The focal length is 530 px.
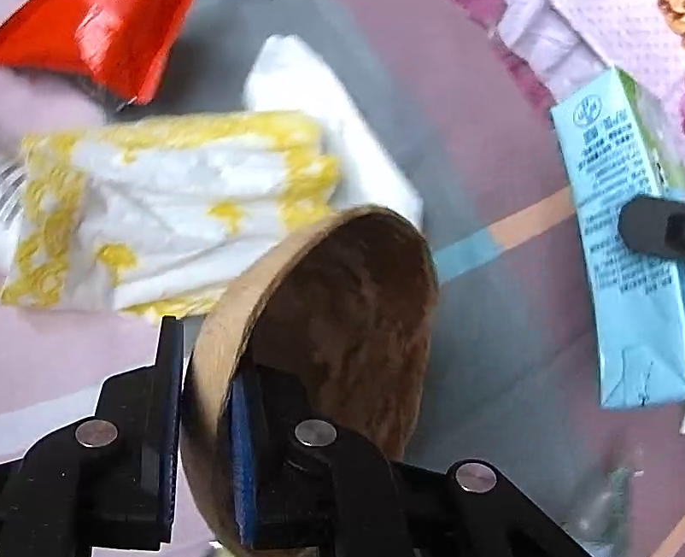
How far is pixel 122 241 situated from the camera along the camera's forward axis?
18.0 cm

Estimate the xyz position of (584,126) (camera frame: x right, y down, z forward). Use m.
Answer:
(0.100, -0.055, 0.189)

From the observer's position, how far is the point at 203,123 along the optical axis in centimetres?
21.1

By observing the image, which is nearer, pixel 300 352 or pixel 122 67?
pixel 300 352

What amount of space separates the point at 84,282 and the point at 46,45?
0.376 ft

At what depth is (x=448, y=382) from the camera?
22.1 centimetres

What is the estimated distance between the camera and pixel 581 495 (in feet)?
0.73

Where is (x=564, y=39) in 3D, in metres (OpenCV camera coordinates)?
(0.298, -0.278, 0.574)

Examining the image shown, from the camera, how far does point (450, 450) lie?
210mm

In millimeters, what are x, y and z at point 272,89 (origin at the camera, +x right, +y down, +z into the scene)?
(-32, -91, 240)

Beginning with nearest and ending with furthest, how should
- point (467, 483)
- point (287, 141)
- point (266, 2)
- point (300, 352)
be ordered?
1. point (467, 483)
2. point (300, 352)
3. point (287, 141)
4. point (266, 2)

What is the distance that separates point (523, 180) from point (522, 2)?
1.431 feet

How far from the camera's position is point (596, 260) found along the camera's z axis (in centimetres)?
18.8

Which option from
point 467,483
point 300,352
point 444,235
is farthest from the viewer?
point 444,235

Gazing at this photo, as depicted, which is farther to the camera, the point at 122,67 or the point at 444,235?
the point at 444,235

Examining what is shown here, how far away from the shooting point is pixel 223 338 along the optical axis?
0.10m

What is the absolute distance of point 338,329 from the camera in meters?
0.16

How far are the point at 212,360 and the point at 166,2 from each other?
0.18m

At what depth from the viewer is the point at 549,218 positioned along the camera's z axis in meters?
0.28

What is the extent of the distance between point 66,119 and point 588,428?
29.5cm

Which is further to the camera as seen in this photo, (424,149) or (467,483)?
(424,149)

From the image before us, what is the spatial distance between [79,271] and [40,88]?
0.370 feet

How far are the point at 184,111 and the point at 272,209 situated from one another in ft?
0.23
